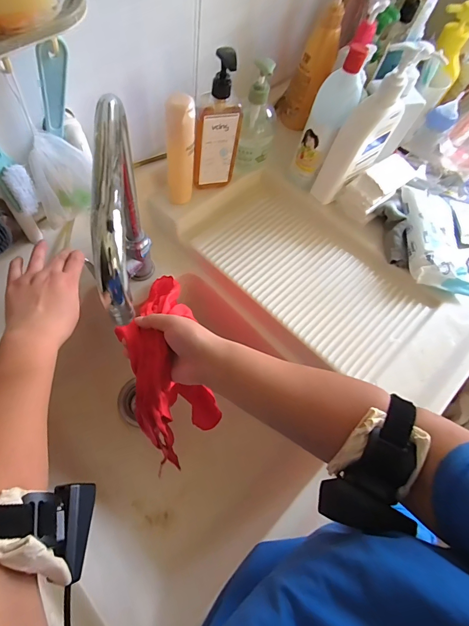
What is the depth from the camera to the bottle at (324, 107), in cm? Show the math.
Opposite edges: (368, 46), (290, 179)
True size parallel to the image plane ≈ 24.3 cm
Size in the image = √((368 - 290)² + (179 - 46)²) = 154 px
Focal length ≈ 330 px
Depth = focal length · true size / size in the image = 330 · 24.3 / 154 = 52.1 cm
